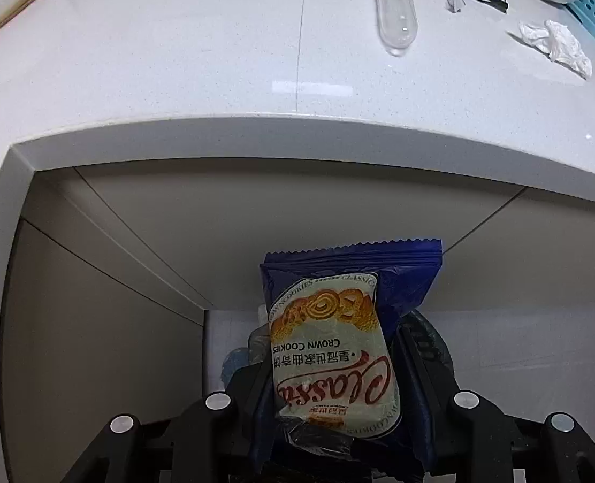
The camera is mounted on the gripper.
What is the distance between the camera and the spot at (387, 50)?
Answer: 189 millimeters
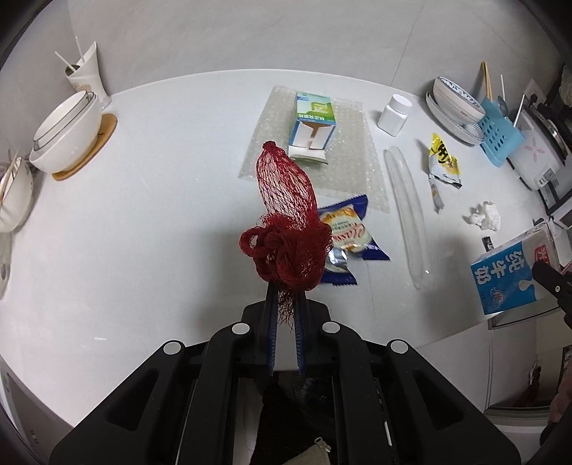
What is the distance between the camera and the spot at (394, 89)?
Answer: 416 millimeters
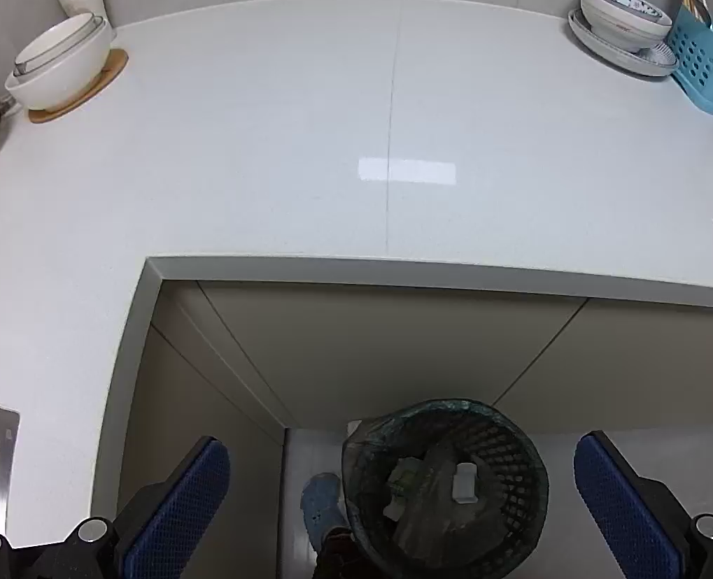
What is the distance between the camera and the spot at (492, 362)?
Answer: 513 millimeters
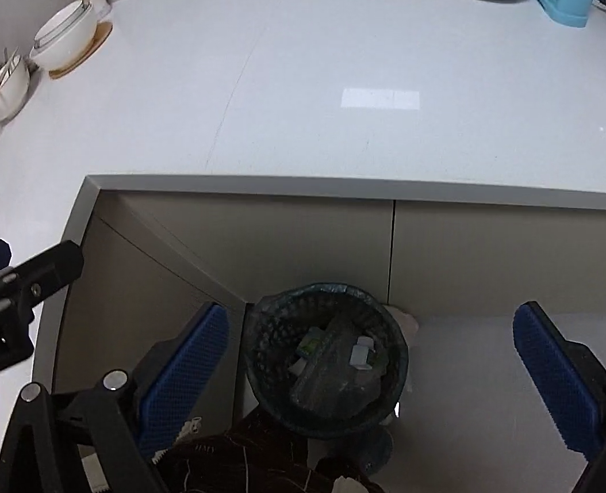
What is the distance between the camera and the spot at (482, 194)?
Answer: 312 millimeters
